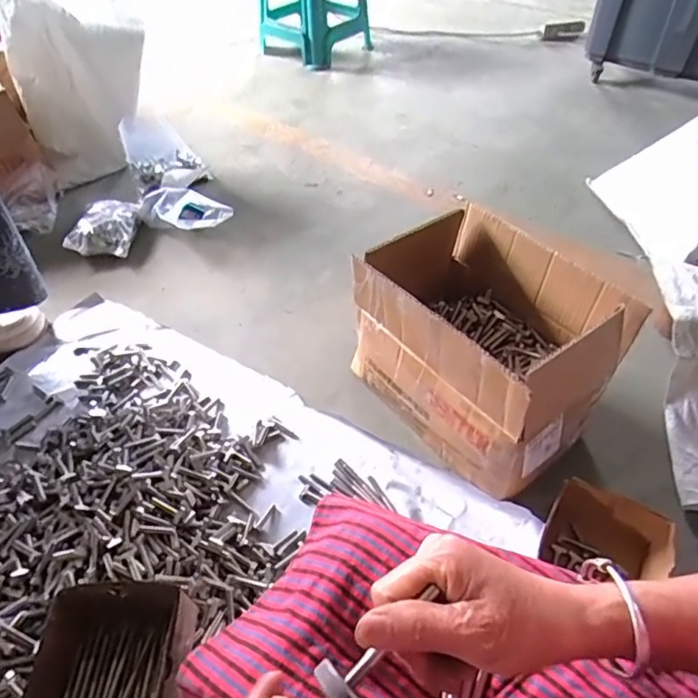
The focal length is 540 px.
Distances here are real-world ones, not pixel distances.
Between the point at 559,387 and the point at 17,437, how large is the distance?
2.831ft

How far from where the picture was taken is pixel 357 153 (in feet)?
4.982

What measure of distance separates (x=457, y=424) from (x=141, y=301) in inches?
29.63

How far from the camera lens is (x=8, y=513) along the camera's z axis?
0.738 metres

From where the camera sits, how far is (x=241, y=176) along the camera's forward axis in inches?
59.63

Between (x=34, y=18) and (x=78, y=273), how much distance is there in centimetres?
57.8

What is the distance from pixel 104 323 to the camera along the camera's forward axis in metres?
1.093

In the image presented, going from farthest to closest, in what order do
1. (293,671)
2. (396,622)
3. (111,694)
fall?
(111,694) → (293,671) → (396,622)

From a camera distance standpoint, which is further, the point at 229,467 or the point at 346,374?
the point at 346,374

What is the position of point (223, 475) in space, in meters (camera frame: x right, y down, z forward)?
(-0.193, 0.195, 0.831)

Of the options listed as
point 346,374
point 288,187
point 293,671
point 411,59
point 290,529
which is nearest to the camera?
point 293,671

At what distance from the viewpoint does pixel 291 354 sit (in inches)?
40.93

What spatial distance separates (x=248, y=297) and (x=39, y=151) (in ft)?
2.357

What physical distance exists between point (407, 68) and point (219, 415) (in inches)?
62.45

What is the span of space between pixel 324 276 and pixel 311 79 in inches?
44.38

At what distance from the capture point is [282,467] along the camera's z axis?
85.8 centimetres

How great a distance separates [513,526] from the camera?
0.788 m

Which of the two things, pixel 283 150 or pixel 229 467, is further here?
pixel 283 150

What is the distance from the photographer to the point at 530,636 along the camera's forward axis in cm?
26.6

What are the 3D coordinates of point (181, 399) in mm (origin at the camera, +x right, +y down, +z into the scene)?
(-296, 90, 952)

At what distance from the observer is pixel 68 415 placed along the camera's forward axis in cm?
93.8

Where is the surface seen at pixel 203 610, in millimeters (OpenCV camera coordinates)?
(-175, 314, 648)

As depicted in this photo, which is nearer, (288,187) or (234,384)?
(234,384)
